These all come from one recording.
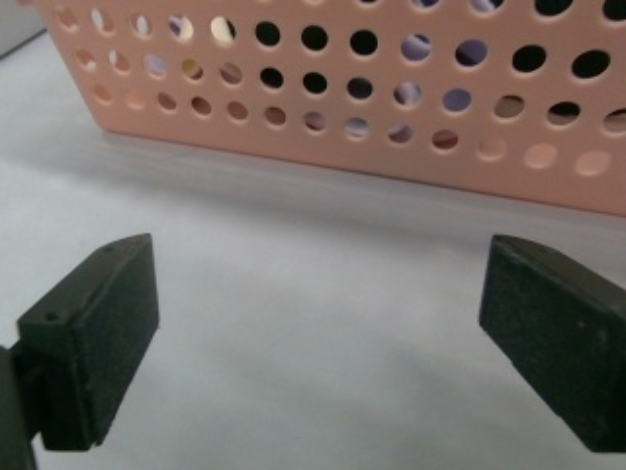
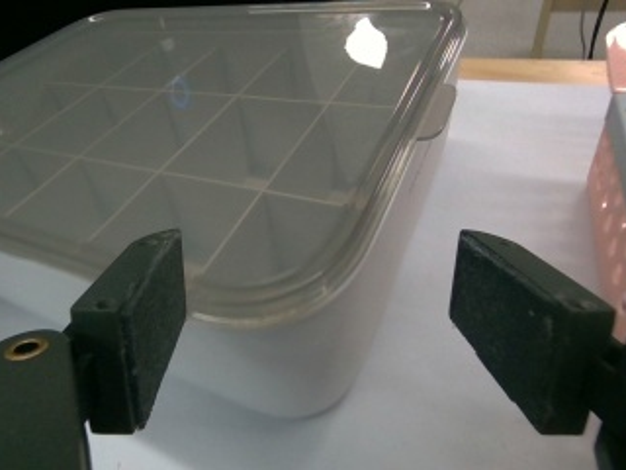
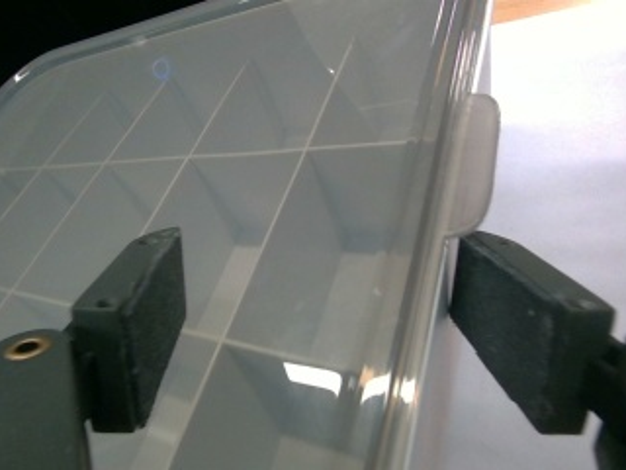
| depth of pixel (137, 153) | 218 mm |
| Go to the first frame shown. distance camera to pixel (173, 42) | 139 mm |
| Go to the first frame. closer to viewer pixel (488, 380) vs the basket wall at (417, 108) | pixel (488, 380) |
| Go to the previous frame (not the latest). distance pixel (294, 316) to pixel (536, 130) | 250 mm |
